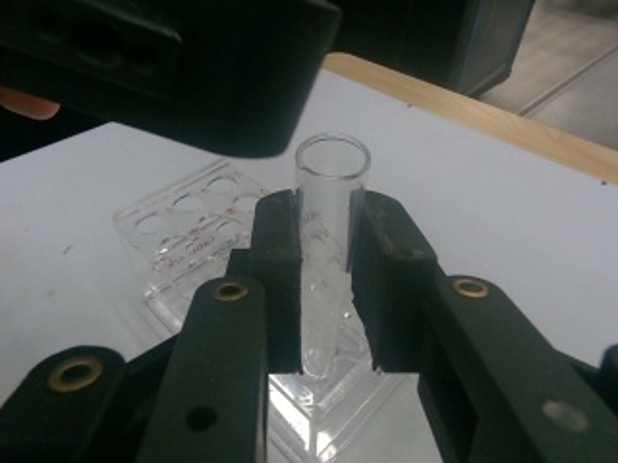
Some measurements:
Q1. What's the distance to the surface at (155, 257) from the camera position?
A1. ~210 mm

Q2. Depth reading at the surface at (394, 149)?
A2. ~403 mm

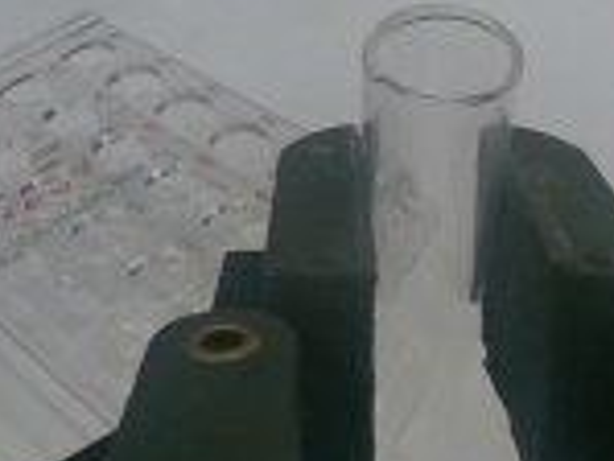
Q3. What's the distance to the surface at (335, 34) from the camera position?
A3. ~417 mm

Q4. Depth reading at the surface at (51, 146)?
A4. ~263 mm

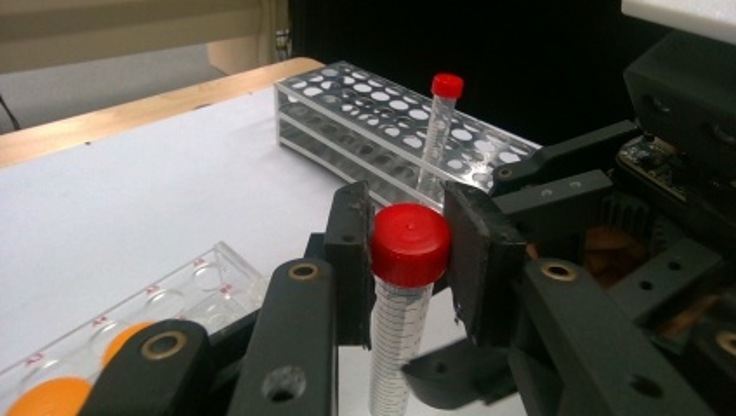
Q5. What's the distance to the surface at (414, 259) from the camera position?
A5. ~93 mm

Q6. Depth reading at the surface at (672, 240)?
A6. ~112 mm

